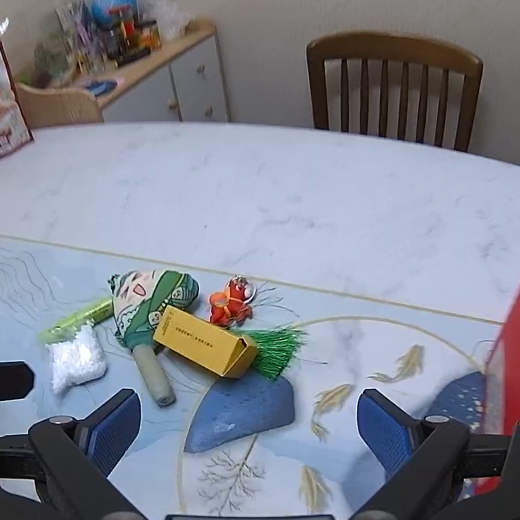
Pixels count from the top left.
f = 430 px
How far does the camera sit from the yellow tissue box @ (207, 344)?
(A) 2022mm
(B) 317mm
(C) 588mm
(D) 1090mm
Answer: B
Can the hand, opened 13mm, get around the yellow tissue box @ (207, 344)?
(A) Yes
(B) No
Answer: B
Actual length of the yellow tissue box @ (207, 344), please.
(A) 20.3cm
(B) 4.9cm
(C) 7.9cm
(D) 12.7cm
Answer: C
